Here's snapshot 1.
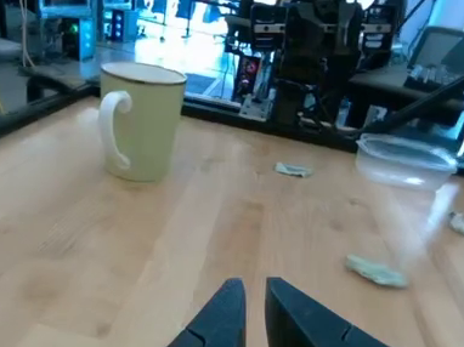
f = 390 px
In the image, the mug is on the left.
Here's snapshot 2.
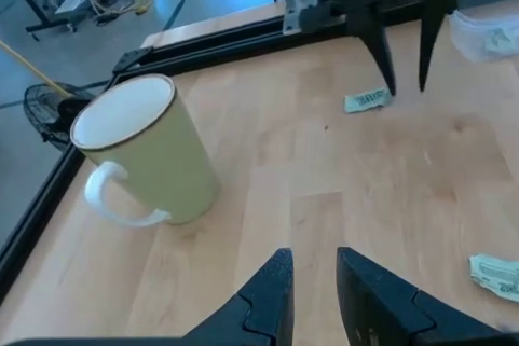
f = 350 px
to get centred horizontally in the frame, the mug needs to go right.
